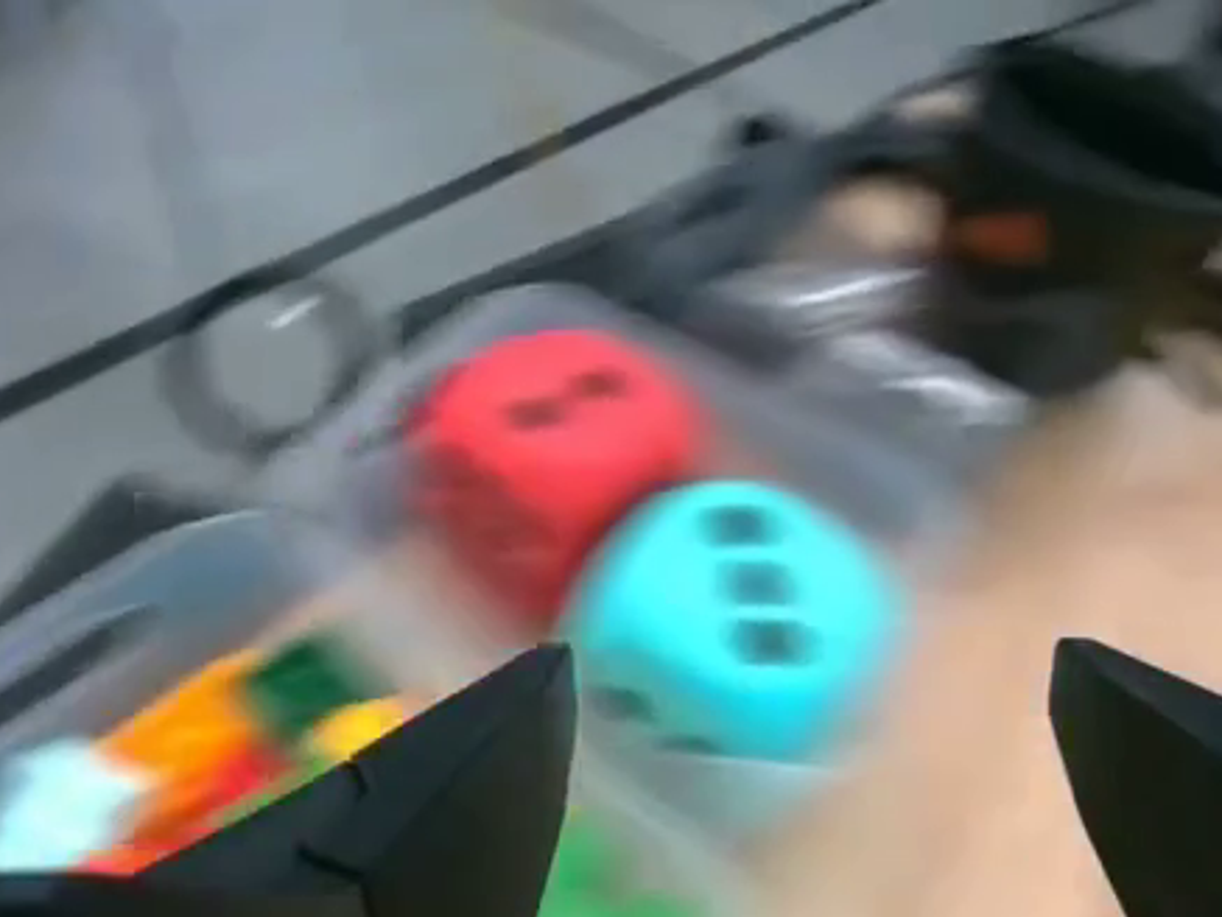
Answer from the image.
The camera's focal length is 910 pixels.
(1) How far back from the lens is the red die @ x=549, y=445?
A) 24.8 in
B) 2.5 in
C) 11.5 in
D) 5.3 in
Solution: C
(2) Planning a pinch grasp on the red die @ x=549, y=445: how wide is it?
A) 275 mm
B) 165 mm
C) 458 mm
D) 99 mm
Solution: D
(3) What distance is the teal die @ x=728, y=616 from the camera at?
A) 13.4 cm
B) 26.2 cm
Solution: B
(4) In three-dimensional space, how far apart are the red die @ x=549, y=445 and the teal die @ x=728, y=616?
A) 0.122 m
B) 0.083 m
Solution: B
